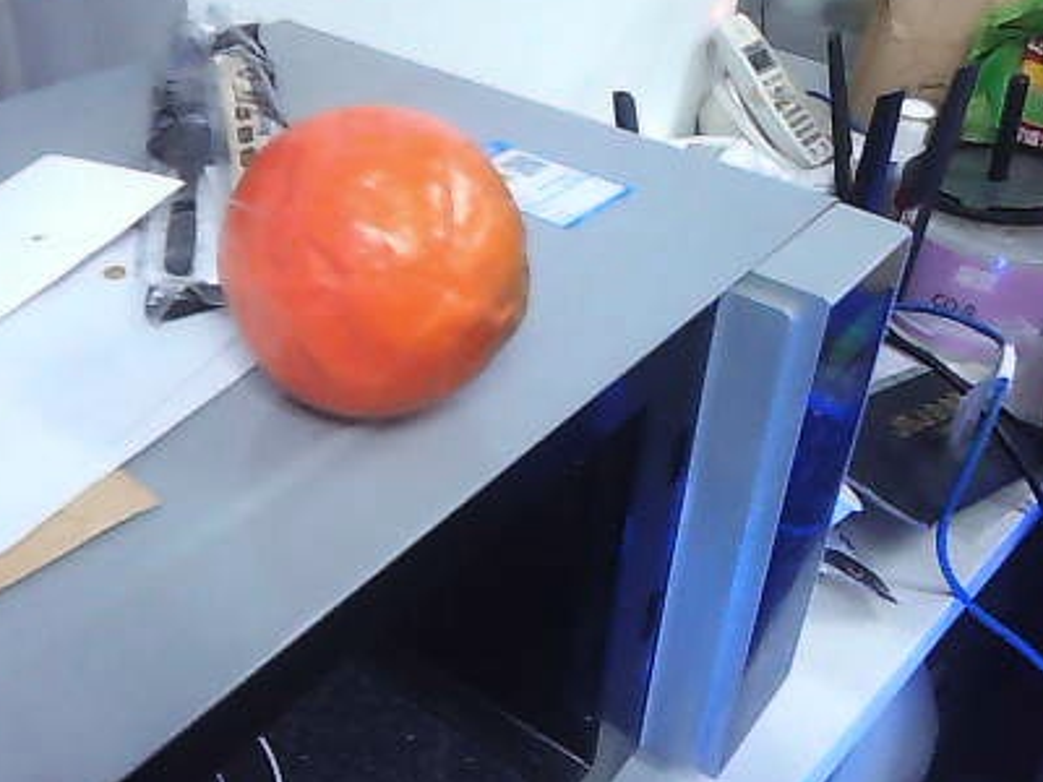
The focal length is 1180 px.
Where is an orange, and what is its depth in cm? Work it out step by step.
Location: (376, 272)
Opposite edges: (305, 120), (442, 395)
Size in the image = √((442 - 305)² + (395 - 120)²) = 307 px
True size ≈ 7.3 cm
Depth = focal length · true size / size in the image = 1180 · 7.3 / 307 = 28.1 cm
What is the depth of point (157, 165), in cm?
41.7
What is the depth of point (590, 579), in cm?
44.1
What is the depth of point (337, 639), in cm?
26.4
